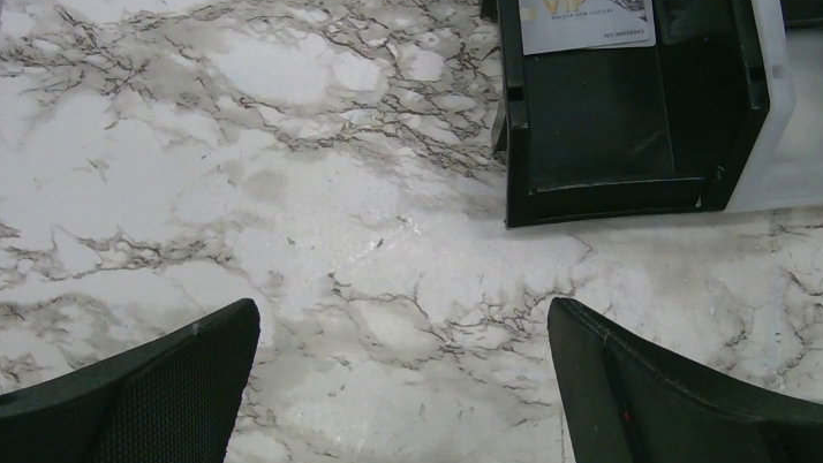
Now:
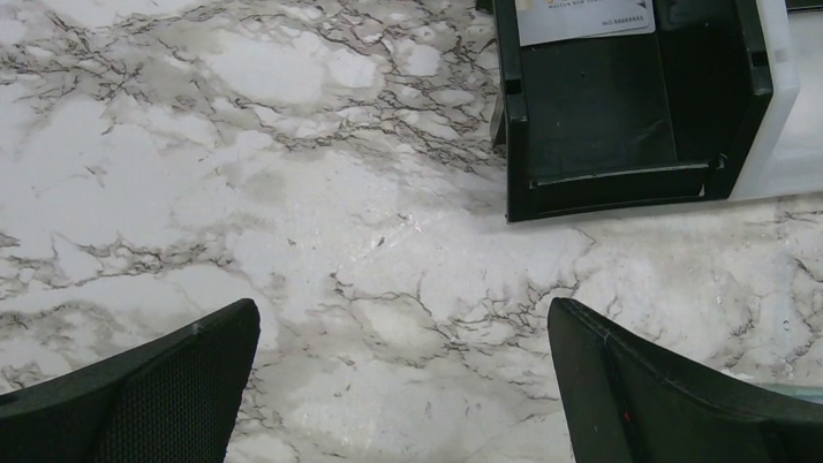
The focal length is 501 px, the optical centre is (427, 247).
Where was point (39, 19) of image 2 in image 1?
[48, 13]
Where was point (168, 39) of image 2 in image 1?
[175, 37]
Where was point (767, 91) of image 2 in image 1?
[763, 106]
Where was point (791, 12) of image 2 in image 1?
[788, 28]
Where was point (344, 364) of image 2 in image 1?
[339, 364]
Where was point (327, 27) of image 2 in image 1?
[333, 30]
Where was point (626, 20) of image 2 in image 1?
[627, 32]
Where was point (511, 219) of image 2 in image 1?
[509, 224]
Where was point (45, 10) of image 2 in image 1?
[54, 5]
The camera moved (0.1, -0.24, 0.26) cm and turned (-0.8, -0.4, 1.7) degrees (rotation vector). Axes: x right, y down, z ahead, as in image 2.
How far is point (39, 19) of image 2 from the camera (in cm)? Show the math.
Match in image 1: (48, 13)
Lens distortion: small
With the camera's turn undone = (48, 13) rotated by (0.8, 0.4, -1.7) degrees = (44, 17)
Shift in x = 44 - 39 = 5 px, too small to triangulate
Depth by eye ≈ 33.1 cm
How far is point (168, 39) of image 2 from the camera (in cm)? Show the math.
Match in image 1: (175, 37)
Lens distortion: small
With the camera's turn undone = (175, 37) rotated by (0.8, 0.4, -1.7) degrees = (172, 37)
Shift in x = 172 - 168 = 4 px, too small to triangulate
Depth by eye ≈ 32.5 cm
